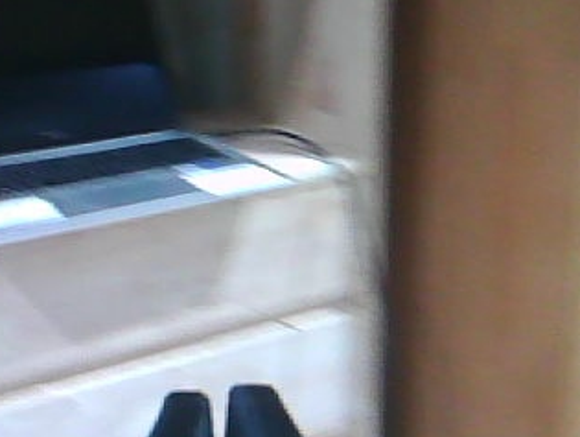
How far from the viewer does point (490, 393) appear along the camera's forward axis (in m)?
1.09

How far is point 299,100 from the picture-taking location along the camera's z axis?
1080 millimetres

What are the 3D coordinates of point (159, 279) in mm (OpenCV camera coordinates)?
(-127, 59, 876)

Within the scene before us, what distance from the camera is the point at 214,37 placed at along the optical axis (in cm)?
121.3

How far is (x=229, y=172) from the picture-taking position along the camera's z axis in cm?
88.7

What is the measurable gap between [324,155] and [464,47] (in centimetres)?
19.4

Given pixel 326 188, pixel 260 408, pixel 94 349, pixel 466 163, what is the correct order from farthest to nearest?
pixel 466 163
pixel 326 188
pixel 94 349
pixel 260 408

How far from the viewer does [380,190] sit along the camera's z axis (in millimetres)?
992

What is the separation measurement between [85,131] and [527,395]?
571 millimetres

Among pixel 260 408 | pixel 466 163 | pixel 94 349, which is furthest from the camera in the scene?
pixel 466 163

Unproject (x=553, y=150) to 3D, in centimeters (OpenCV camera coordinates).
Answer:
(26.3, -6.8, 94.3)

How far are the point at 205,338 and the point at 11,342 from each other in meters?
0.20

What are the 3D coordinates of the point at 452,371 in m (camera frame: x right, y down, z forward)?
(0.197, 0.188, 1.135)

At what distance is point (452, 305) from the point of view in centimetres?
111.0

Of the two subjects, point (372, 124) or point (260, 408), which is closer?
point (260, 408)

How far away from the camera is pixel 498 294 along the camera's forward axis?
3.431ft

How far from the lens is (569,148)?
925 mm

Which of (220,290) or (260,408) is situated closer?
(260,408)

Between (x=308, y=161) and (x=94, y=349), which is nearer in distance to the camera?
(x=94, y=349)

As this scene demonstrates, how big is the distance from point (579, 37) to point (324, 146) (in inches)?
11.06

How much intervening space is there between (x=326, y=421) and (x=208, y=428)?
95.9 cm

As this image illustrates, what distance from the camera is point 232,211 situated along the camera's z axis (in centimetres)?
90.2

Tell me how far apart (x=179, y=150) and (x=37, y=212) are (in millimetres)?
223
